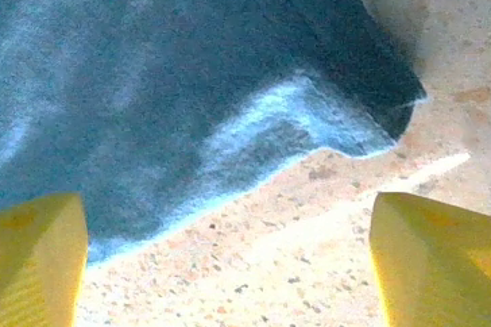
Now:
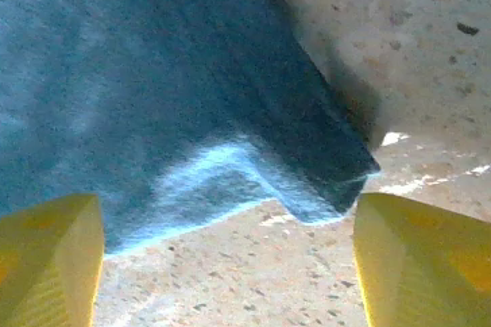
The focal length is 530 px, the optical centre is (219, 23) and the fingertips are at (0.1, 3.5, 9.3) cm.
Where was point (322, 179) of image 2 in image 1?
[376, 104]
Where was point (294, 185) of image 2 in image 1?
[349, 114]
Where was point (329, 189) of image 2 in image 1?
[384, 114]
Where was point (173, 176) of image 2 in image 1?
[221, 135]
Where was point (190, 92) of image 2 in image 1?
[242, 41]
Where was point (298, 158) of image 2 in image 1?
[353, 85]
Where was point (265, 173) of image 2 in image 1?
[319, 109]
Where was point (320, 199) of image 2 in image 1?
[375, 125]
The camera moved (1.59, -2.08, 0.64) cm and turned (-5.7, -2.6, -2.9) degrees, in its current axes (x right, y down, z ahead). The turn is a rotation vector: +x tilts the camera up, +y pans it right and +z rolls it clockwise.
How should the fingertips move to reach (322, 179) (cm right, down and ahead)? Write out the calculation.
In image 1: (376, 104)
Lens distortion: small
With the camera's turn undone = (376, 104) rotated by (5.7, 2.6, 2.9) degrees = (398, 60)
Disparity in y = 60 - 179 = -119 px
Pixels from centre = 60 - 23 = 37 px
Depth = (focal length * move down - pixels from centre * move ahead) / disparity = (530 * (-2.08) - 37 * 0.64) / (-119) = (-1102.4 - 23.68) / (-119) = -1126.08 / (-119) = 9.5 cm
Right of the camera = (x - centre x) * depth / focal length = (322 - 219) * 9.5 / 530 = 1.8 cm
Down from the camera = (y - centre y) * depth / focal length = (179 - 23) * 9.5 / 530 = 2.8 cm
From the fingertips = (right, down, depth) - fingertips = (1.8, 2.8, 9.5) - (0.1, 3.5, 9.3) = (1.7, -0.7, 0.2) cm
Would closing now pinch that exact spot? yes
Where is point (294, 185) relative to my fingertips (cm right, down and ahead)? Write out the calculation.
In image 1: (349, 114)
Lens distortion: small
With the camera's turn undone = (349, 114) rotated by (5.7, 2.6, 2.9) degrees = (370, 68)
Disparity in y = 68 - 185 = -117 px
Pixels from centre = 68 - 23 = 45 px
Depth = (focal length * move down - pixels from centre * move ahead) / disparity = (530 * (-2.08) - 45 * 0.64) / (-117) = (-1102.4 - 28.8) / (-117) = -1131.2 / (-117) = 9.7 cm
Right of the camera = (x - centre x) * depth / focal length = (294 - 219) * 9.7 / 530 = 1.4 cm
Down from the camera = (y - centre y) * depth / focal length = (185 - 23) * 9.7 / 530 = 3.0 cm
From the fingertips = (right, down, depth) - fingertips = (1.4, 3.0, 9.7) - (0.1, 3.5, 9.3) = (1.3, -0.5, 0.4) cm
Would closing now pinch that exact spot? maybe
